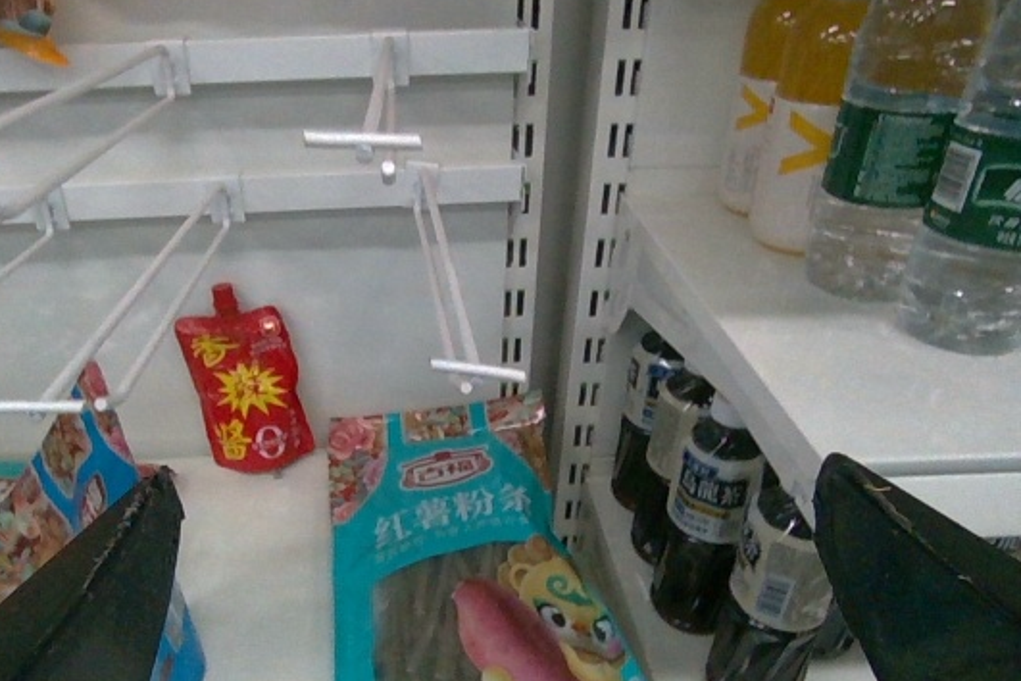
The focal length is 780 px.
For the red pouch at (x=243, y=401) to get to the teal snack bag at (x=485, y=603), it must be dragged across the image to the right.
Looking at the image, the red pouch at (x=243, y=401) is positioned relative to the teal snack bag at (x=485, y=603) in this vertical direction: up.
